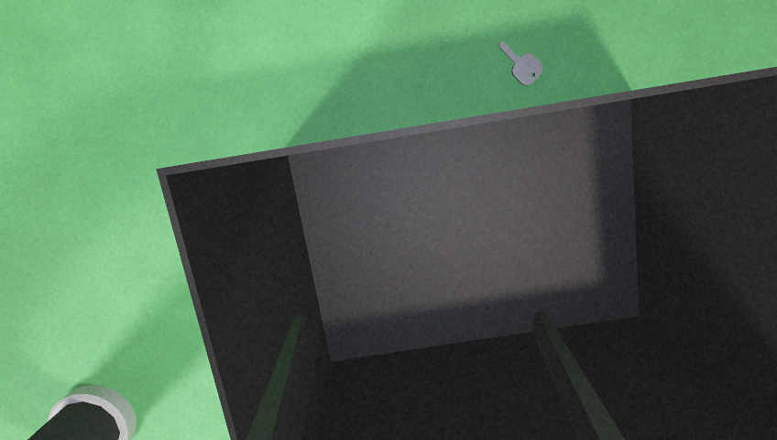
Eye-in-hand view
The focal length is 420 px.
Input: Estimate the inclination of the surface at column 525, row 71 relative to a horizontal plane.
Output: 0°
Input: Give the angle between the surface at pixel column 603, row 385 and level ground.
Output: 90°
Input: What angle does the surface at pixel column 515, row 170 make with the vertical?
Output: 90°
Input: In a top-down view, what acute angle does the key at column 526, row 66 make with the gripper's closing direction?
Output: 43°
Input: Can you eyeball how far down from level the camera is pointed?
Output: 78°
